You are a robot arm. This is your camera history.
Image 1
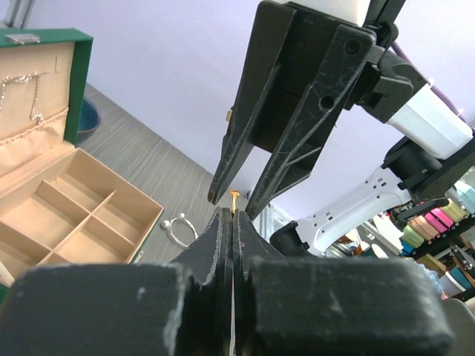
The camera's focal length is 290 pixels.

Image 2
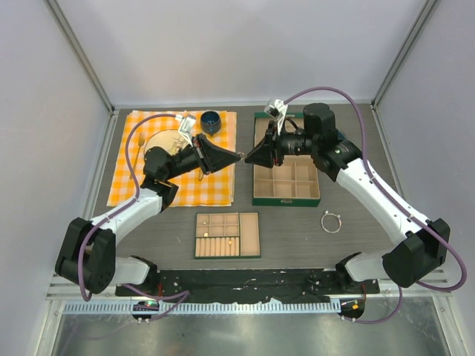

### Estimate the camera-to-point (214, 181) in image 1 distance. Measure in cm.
In camera coordinates, point (214, 181) in image 1 has a depth of 17.1 cm.

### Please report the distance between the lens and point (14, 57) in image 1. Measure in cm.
In camera coordinates, point (14, 57) in image 1 has a depth of 29.0 cm.

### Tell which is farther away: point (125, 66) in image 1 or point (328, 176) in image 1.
Comparing point (125, 66) in image 1 with point (328, 176) in image 1, the object at greater depth is point (328, 176) in image 1.

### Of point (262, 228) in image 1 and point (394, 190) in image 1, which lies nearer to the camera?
Of point (262, 228) in image 1 and point (394, 190) in image 1, the one in front from the camera's view is point (394, 190) in image 1.

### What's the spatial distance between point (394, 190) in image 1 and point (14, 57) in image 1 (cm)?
A string stretched from point (394, 190) in image 1 to point (14, 57) in image 1 would measure 52.7 cm.

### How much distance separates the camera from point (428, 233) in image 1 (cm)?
In camera coordinates, point (428, 233) in image 1 has a depth of 393.5 cm.

